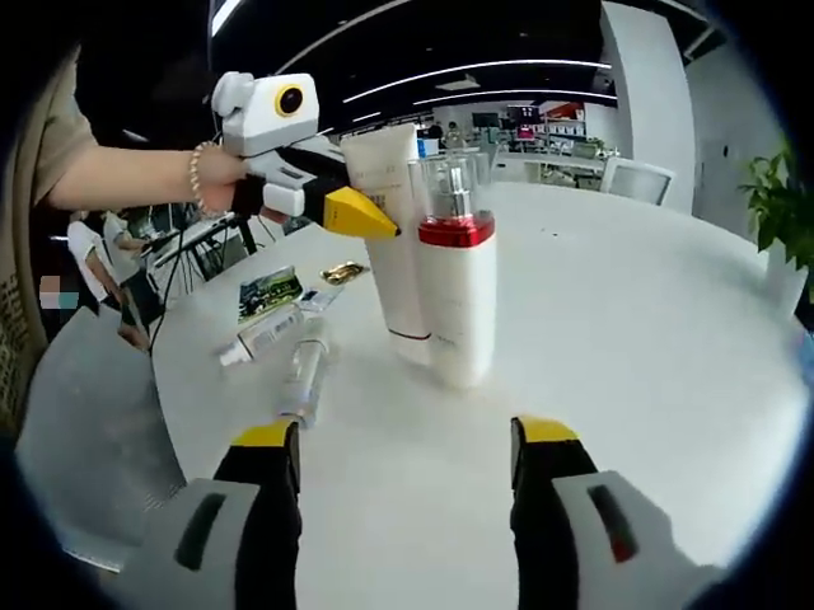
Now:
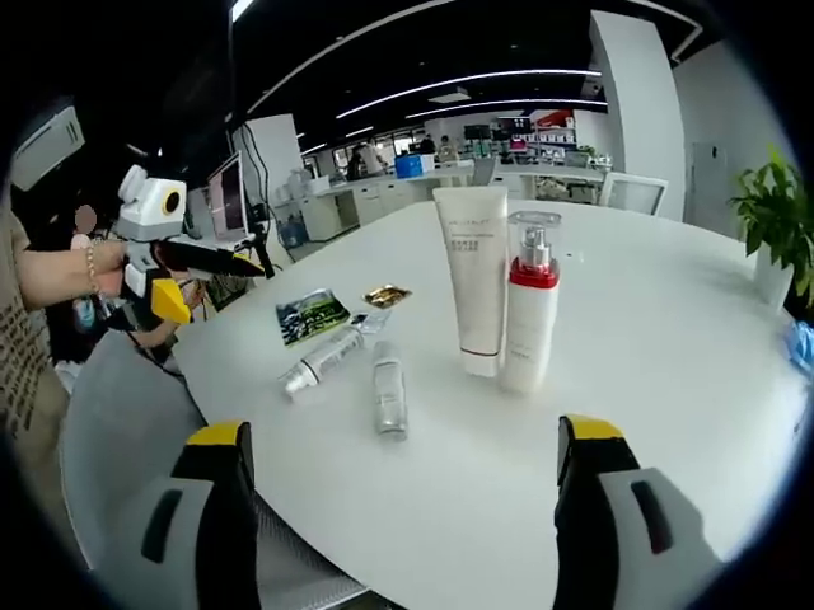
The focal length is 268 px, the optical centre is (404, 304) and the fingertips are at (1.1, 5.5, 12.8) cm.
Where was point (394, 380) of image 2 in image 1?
[309, 360]
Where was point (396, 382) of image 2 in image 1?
[310, 362]
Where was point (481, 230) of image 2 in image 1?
[387, 181]
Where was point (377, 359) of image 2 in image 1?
[302, 336]
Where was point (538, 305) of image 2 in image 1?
[459, 270]
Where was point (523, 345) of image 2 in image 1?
[449, 324]
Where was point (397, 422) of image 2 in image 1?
[296, 406]
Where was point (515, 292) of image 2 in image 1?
[429, 255]
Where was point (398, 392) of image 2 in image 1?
[309, 373]
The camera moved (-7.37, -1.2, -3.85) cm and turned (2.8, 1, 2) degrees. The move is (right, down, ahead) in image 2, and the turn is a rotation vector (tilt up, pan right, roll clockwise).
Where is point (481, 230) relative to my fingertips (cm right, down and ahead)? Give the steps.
Match in image 1: (387, 181)
Lens distortion: small
Corrected for the turn = (387, 181) rotated by (-2.8, -1, -2) degrees = (379, 197)
Shift in x = 379 − 481 = -102 px
Pixels from centre = 379 − 404 = -25 px
Depth = (focal length × move right − pixels from centre × move ahead) ÷ shift = (268 × (-7.37) − (-25) × (-3.85)) ÷ (-102) = (-1975.16 − 96.25) ÷ (-102) = -2071.41 ÷ (-102) = 20.3 cm
Right of the camera ≈ 6.2 cm
Down from the camera ≈ -6.0 cm
Offset = (right, down, depth) − fingertips = (6.2, -6.0, 20.3) − (1.1, 5.5, 12.8) = (5.1, -11.5, 7.5) cm
Would the fingertips close on that exact spot? no
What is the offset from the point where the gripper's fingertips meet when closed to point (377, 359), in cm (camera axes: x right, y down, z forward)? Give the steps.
Match in image 1: (302, 336)
Lens distortion: small
Corrected for the turn = (302, 336) rotated by (-2.8, -1, -2) degrees = (297, 353)
Shift in x = 297 − 377 = -80 px
Pixels from centre = 297 − 404 = -107 px
Depth = (focal length × move right − pixels from centre × move ahead) ÷ shift = (268 × (-7.37) − (-107) × (-3.85)) ÷ (-80) = (-1975.16 − 411.95) ÷ (-80) = -2387.11 ÷ (-80) = 29.8 cm
Right of the camera = (x − centre x) × depth ÷ focal length = (377 − 404) × 29.8 ÷ 268 = -3.0 cm
Down from the camera = (y − centre y) × depth ÷ focal length = (359 − 304) × 29.8 ÷ 268 = 6.1 cm
Offset = (right, down, depth) − fingertips = (-3.0, 6.1, 29.8) − (1.1, 5.5, 12.8) = (-4.1, 0.6, 17.0) cm
Would the fingertips close on that exact spot? no
